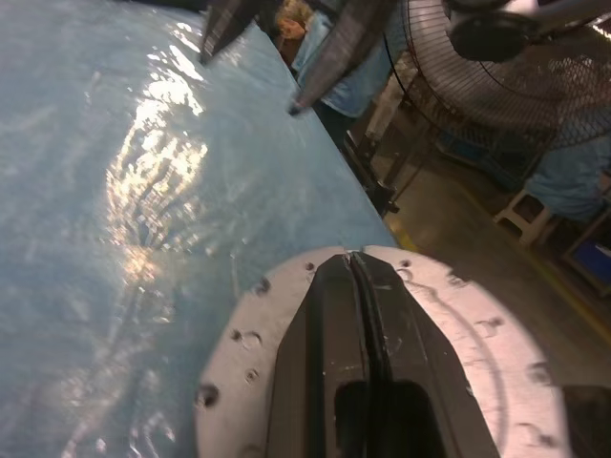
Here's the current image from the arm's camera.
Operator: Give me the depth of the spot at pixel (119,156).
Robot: About 23.3cm.
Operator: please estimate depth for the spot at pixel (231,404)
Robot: About 10.2cm.
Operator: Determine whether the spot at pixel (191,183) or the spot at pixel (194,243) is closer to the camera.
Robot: The spot at pixel (194,243).
